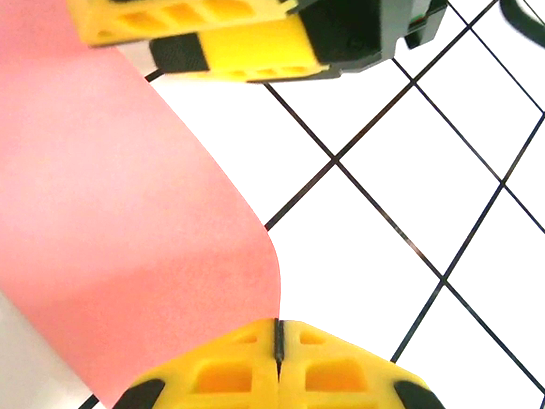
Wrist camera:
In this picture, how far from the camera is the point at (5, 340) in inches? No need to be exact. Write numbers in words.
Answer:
six inches
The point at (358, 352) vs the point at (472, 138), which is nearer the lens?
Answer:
the point at (358, 352)
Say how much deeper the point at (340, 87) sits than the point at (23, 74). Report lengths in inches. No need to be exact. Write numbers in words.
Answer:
three inches
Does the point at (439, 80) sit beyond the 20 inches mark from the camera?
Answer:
no
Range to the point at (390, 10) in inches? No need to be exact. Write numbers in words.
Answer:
four inches
